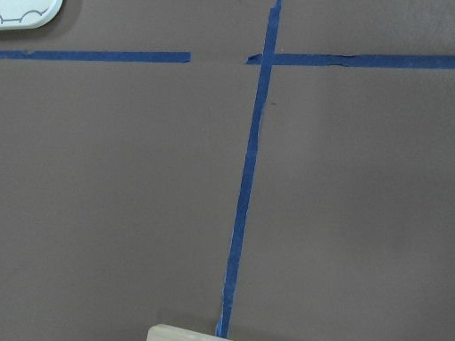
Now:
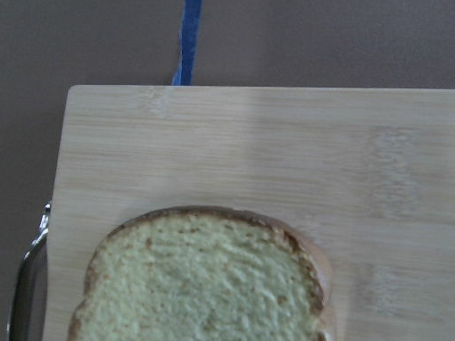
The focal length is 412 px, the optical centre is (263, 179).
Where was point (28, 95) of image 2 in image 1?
[119, 315]
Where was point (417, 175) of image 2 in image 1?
out of view
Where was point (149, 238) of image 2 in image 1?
out of view
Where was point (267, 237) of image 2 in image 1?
out of view
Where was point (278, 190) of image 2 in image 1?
out of view
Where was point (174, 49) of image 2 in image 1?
[218, 303]
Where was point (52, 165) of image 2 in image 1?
out of view
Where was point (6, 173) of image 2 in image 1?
out of view
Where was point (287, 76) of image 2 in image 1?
[292, 340]
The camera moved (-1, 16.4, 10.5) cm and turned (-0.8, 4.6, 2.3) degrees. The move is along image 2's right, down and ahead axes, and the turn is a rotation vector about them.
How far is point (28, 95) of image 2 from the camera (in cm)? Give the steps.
In image 1: (119, 315)
Lens distortion: small
With the camera's turn undone = (119, 315) rotated by (0.8, -4.6, -2.3) degrees = (87, 319)
Disparity in y = 319 − 95 = 224 px
Pixels from centre = 319 − 179 = 140 px
Depth = (focal length × move down − pixels from centre × move ahead) ÷ disparity = (412 × 16.4 − 140 × 10.5) ÷ 224 = (6756.8 − 1470) ÷ 224 = 5286.8 ÷ 224 = 23.6 cm
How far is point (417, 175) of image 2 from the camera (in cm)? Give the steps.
In image 1: out of view, so can't triangulate
Estimated depth ≈ 17.1 cm
